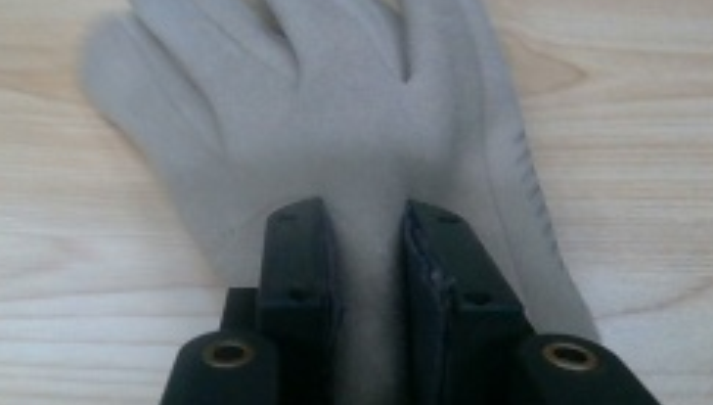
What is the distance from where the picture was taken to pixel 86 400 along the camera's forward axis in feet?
0.425

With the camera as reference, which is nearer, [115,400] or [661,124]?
[115,400]

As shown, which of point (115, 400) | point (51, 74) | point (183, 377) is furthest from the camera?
point (51, 74)

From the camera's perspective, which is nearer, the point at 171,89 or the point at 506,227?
the point at 506,227

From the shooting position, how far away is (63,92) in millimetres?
177

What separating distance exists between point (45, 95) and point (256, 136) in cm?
7.2

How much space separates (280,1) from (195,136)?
4.5 centimetres

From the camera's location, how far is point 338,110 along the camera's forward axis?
0.496 ft

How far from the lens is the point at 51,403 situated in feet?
0.423

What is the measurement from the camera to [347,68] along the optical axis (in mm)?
161

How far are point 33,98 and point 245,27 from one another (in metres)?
0.064

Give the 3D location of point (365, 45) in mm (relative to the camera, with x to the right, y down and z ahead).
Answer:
(2, -40, 165)

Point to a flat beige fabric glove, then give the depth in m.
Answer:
(324, 98), 0.155 m

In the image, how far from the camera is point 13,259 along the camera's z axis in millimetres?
147

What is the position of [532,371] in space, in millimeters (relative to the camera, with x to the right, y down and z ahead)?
(19, 19, 71)

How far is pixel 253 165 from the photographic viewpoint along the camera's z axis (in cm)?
14.5

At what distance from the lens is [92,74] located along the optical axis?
0.174 m

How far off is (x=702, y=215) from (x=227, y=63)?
0.123 meters
